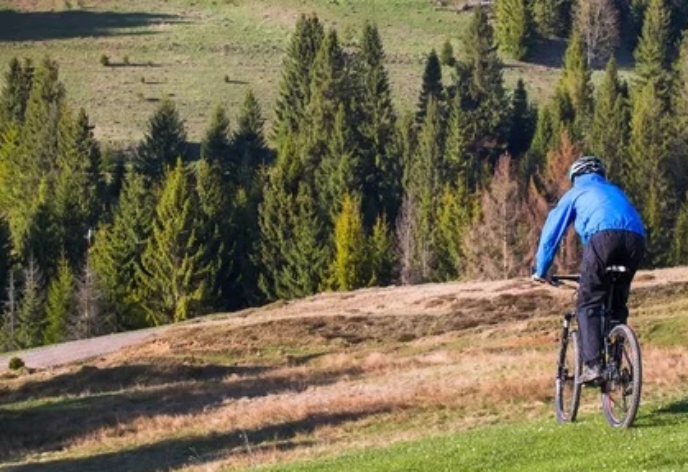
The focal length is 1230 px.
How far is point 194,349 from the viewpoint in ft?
161

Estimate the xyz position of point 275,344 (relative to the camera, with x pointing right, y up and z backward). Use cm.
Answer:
(-272, -427, -4842)

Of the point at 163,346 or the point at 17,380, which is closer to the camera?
the point at 17,380

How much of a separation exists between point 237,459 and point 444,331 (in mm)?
26727

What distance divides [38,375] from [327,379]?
11839 millimetres

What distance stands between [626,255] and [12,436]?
81.6ft

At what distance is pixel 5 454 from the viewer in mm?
32788

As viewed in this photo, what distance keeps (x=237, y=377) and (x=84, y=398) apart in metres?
5.19

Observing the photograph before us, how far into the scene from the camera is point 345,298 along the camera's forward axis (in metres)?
60.1

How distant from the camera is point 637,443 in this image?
14358 mm

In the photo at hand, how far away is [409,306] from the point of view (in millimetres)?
52562

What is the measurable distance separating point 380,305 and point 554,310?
8968 millimetres

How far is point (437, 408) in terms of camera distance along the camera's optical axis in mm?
26837

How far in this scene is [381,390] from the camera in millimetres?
31152

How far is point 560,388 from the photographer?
16795 mm

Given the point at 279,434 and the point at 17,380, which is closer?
the point at 279,434

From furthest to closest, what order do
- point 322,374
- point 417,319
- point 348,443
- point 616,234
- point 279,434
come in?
point 417,319, point 322,374, point 279,434, point 348,443, point 616,234

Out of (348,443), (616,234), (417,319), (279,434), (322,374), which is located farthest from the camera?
(417,319)

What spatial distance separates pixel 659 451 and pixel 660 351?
19.0 meters

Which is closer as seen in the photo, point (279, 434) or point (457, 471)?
point (457, 471)

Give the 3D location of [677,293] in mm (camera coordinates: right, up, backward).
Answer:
(12868, -2218, -47437)

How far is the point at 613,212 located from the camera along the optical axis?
47.5 feet

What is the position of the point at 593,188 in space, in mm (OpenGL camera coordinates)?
(3027, 577, -14872)
